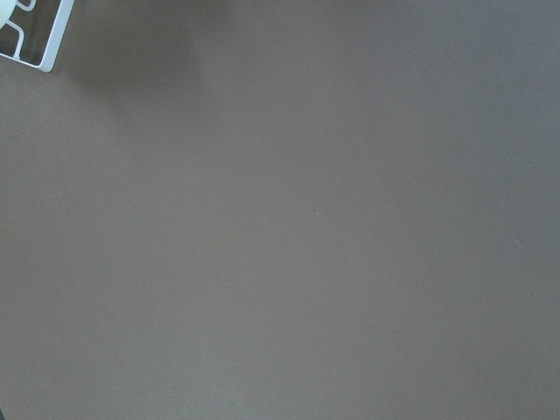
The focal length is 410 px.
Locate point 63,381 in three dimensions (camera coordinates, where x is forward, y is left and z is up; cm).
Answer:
(37.1, 19.8, -15.5)

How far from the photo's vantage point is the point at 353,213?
34.6 centimetres

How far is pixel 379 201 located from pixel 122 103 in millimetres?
236

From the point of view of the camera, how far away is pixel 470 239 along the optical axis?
340mm

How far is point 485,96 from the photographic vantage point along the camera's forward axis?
13.07 inches

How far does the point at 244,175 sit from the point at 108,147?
4.84 inches

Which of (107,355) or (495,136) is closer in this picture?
(495,136)

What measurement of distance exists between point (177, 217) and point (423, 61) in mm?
245

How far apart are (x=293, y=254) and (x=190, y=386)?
0.151 meters

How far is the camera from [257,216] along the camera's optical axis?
35.1 cm

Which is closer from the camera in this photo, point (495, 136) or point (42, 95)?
point (495, 136)

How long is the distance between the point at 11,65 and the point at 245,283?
0.283 metres

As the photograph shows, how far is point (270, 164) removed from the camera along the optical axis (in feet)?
1.143

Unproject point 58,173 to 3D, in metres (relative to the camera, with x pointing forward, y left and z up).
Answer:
(0.361, 0.197, 0.034)

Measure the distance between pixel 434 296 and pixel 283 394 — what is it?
0.156 metres

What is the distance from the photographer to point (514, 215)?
336 millimetres

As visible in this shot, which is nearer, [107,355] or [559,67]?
[559,67]

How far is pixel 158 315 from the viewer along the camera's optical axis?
14.24 inches

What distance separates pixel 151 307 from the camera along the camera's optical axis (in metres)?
0.362

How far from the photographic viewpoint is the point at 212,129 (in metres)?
0.350

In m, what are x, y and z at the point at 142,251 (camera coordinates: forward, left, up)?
(0.360, 0.122, -0.035)
